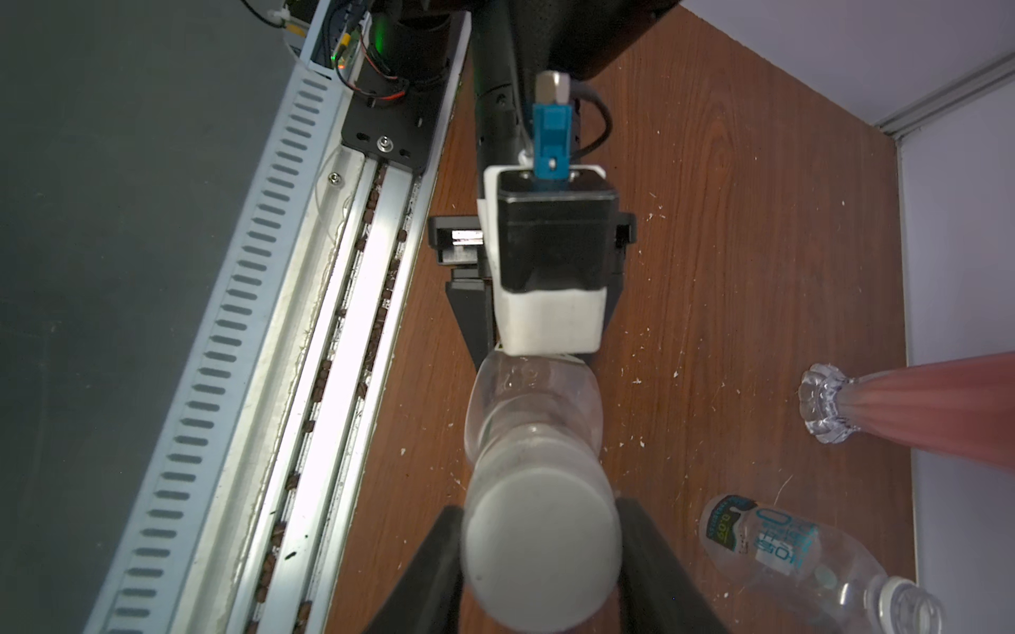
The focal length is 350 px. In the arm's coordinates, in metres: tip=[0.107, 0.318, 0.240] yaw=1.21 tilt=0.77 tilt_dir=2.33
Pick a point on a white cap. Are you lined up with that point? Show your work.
White cap: at (542, 549)
Going straight down, the gripper lands at: (527, 522)
Offset right in the picture ≈ -0.003 m
Offset up in the picture ≈ -0.001 m
Picture right, in the arm's axes = (cos(yaw), sin(yaw)) = (cos(1.21), sin(1.21)) = (0.353, 0.936)
Picture up, in the arm's axes = (-sin(yaw), cos(yaw)) = (-0.936, 0.353)
Move = offset right × picture right + offset up × picture up = -0.003 × (0.353, 0.936) + (-0.001) × (-0.936, 0.353) = (0.000, -0.003) m
Target = tip + move = (0.107, 0.318) + (0.000, -0.003) = (0.107, 0.315) m
Distance to move = √(0.000² + (-0.003)²) = 0.003 m
Lined up (within 0.02 m)? 0.003 < 0.02, so yes
